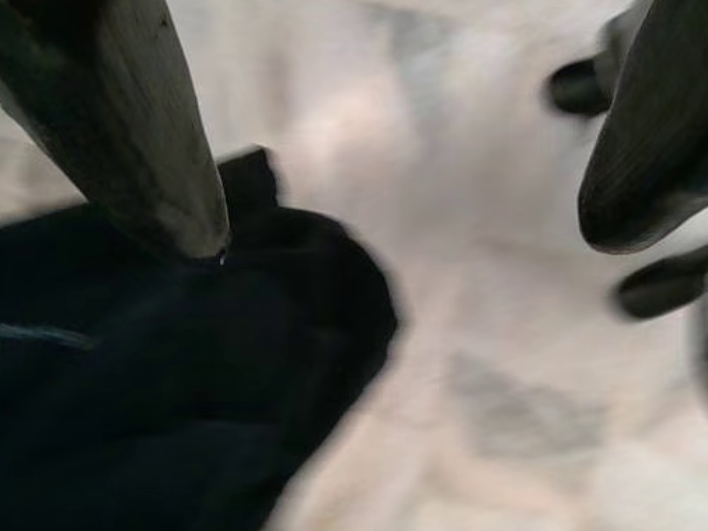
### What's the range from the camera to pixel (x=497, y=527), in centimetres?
It's roughly 83.1 cm from the lens.

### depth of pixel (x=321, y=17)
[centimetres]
Maybe 66.2 cm.

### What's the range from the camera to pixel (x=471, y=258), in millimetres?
Roughly 680 mm from the viewpoint.

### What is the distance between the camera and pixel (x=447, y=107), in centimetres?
Pixel (x=447, y=107) sits about 65.2 cm away.

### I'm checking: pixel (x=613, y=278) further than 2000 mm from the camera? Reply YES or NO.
NO

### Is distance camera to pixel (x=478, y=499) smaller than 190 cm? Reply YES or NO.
YES

